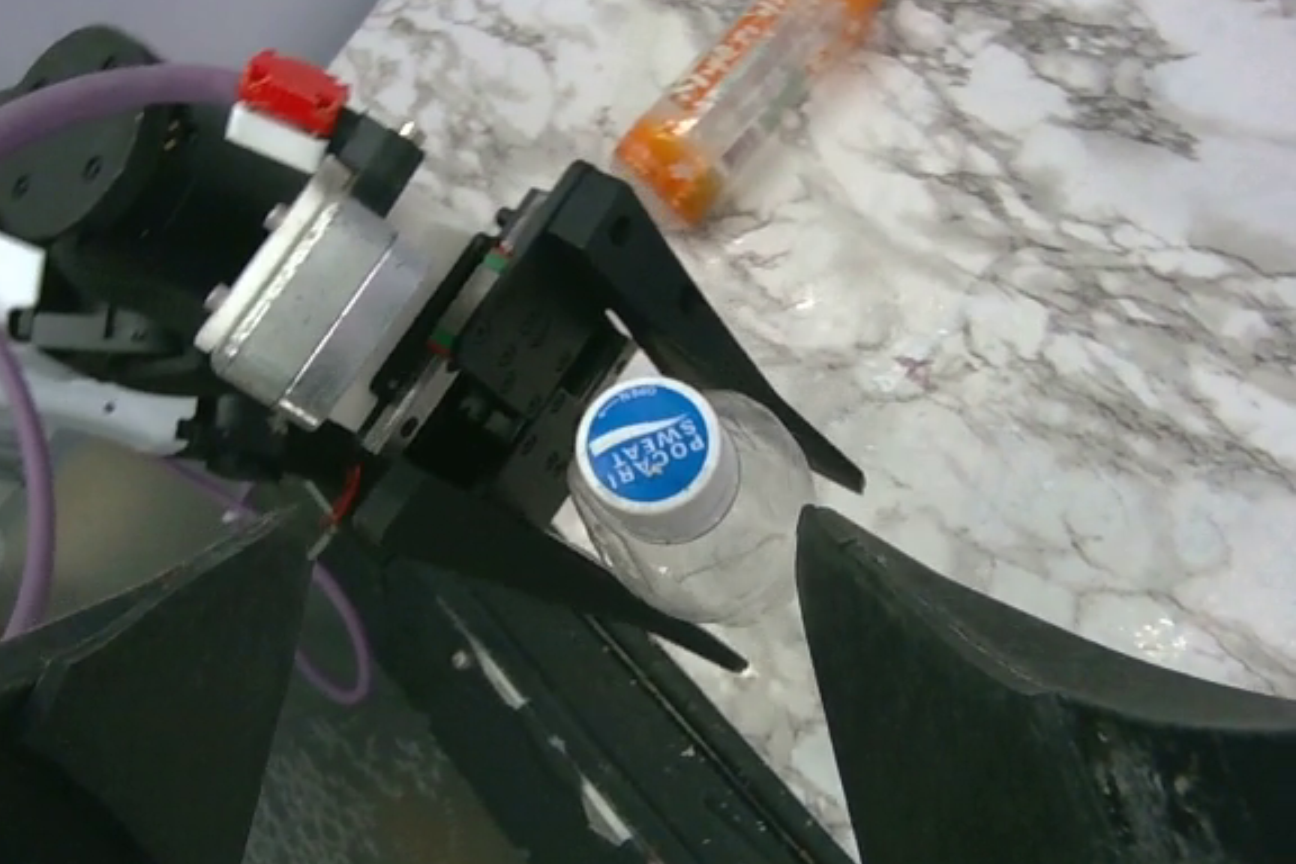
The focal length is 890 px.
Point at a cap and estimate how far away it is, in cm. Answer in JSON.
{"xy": [658, 462], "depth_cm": 17.1}
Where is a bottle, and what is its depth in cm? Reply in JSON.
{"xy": [682, 154], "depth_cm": 50.1}
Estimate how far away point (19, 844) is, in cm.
7.3
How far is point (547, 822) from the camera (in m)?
0.515
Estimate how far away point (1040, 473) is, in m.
0.443
